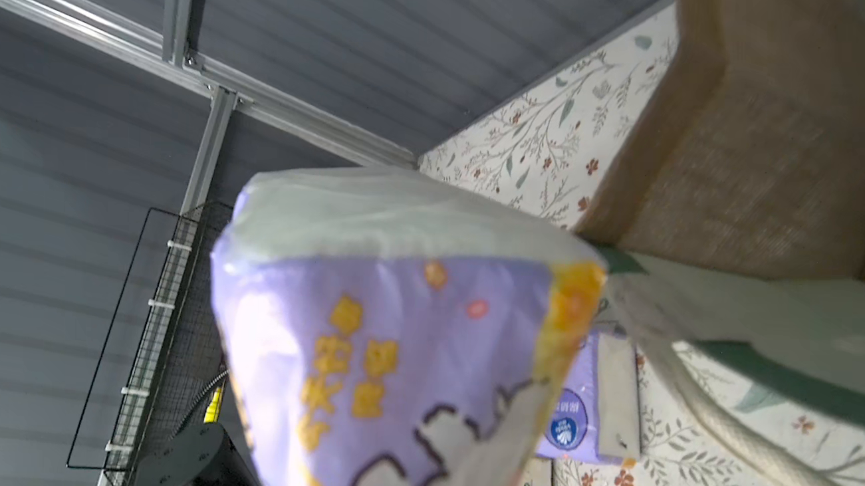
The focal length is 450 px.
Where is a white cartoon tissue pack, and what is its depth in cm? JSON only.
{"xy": [407, 396], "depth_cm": 5.6}
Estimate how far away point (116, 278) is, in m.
0.672
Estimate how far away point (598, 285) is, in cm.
6.1
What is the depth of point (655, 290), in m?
0.181
